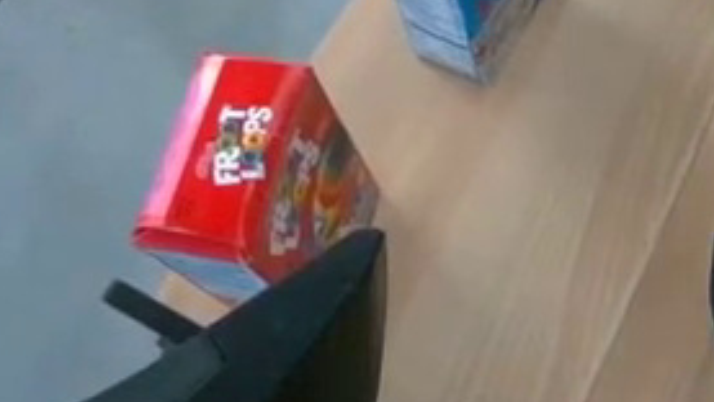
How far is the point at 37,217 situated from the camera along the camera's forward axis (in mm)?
1670

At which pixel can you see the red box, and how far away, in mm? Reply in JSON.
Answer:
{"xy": [253, 179], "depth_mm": 278}

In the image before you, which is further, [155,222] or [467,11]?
[467,11]

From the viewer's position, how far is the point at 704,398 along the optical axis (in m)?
0.47

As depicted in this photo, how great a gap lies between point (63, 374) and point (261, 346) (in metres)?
1.57

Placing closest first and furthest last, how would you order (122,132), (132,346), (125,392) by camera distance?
(125,392) → (132,346) → (122,132)

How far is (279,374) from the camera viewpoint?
0.229 ft

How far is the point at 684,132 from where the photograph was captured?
1.225ft

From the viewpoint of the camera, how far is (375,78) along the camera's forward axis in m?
0.42

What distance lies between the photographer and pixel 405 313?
0.38 m

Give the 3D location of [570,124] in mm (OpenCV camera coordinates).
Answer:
(103, -36, 389)

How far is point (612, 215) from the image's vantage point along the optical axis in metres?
0.37

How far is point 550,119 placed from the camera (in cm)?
39.2

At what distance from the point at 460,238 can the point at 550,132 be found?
0.220ft

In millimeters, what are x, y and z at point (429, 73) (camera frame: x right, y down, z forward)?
(37, -64, 417)

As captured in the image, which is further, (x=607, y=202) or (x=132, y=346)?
(x=132, y=346)

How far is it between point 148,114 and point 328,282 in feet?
5.47

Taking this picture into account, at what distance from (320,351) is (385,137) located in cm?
33.4
